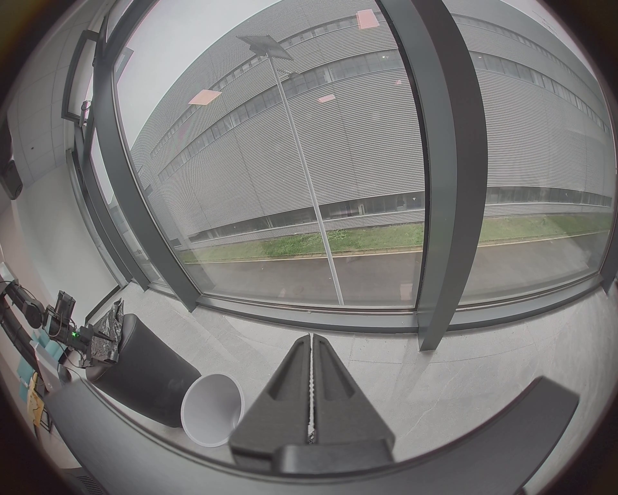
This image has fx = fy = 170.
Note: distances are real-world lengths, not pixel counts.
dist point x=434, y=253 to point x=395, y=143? 0.299 meters.
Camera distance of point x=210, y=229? 0.728 meters.
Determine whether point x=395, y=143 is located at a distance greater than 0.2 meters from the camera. Yes.
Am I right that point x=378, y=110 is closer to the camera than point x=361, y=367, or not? Yes.
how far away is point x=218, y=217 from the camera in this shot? 0.668 meters.
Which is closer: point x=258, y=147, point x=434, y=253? Point x=434, y=253.
